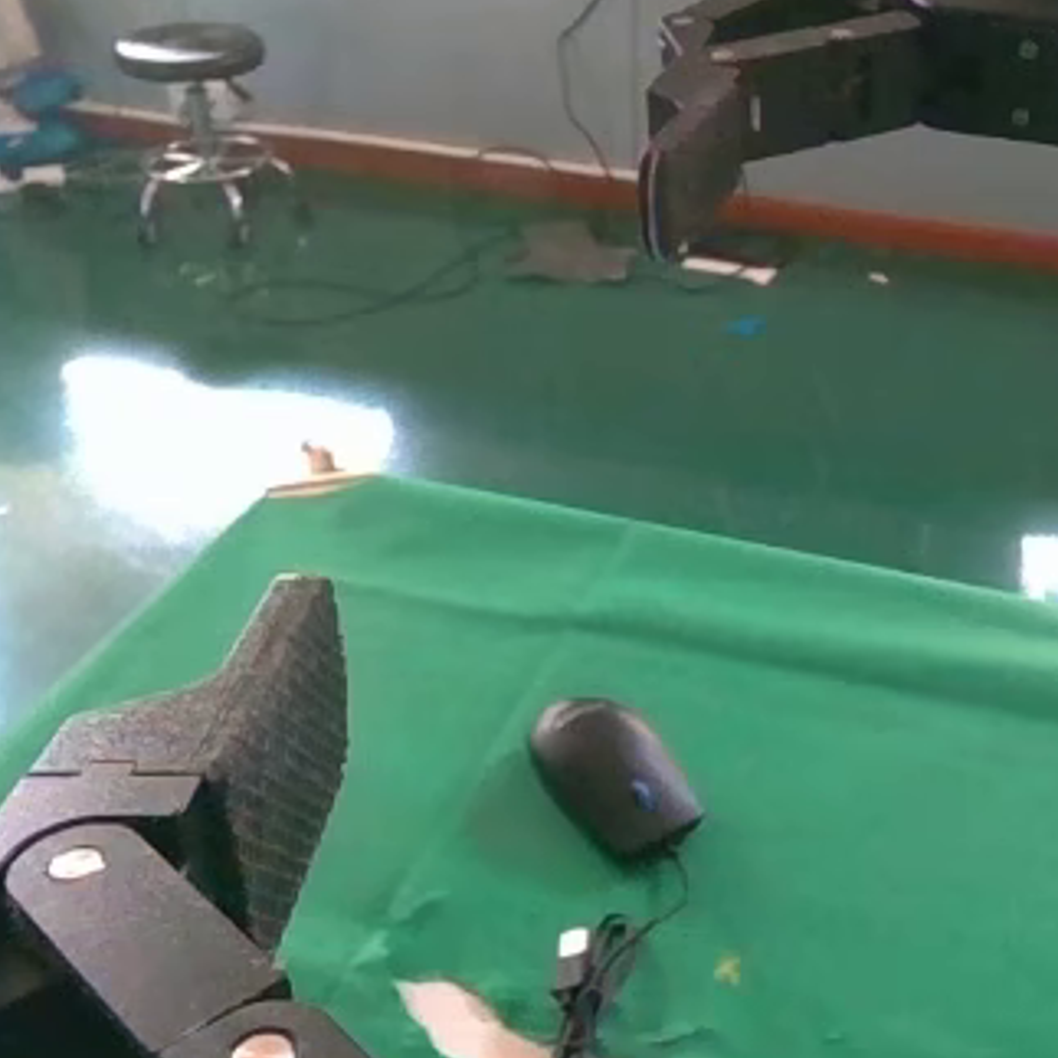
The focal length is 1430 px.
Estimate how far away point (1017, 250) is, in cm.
291.5
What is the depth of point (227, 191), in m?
2.979
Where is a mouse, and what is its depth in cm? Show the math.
Position in the image: (607, 774)
Opposite edges: (569, 818), (653, 735)
Size in pixels = √((653 - 569)² + (818 - 735)²) = 118 px
Actual size ≈ 5.4 cm
Depth = focal length · actual size / size in pixels = 1430 · 5.4 / 118 = 65.4 cm
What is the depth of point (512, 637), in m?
0.775
